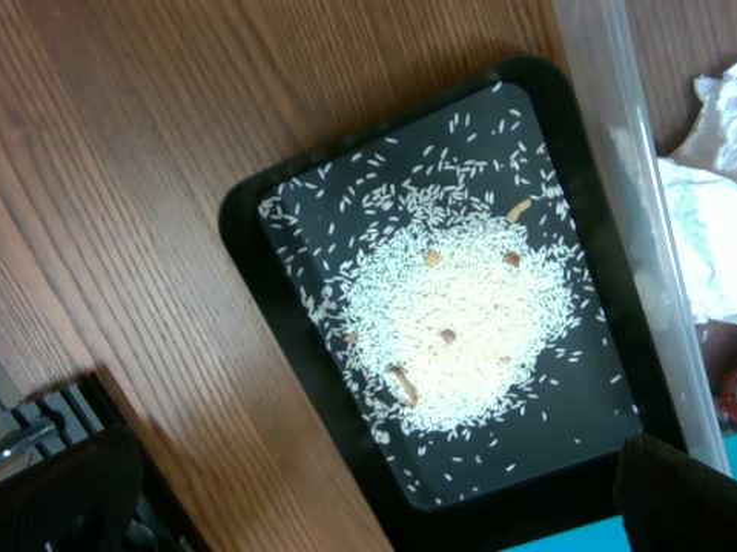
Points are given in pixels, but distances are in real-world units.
Kindly provide the distance between the point at [714, 216] and the point at [518, 425].

175 millimeters

Could you figure out which of the point at [714, 216] and the point at [730, 345] is farther away?

The point at [730, 345]

distance the point at [363, 269] and the point at [404, 118]

91 millimeters

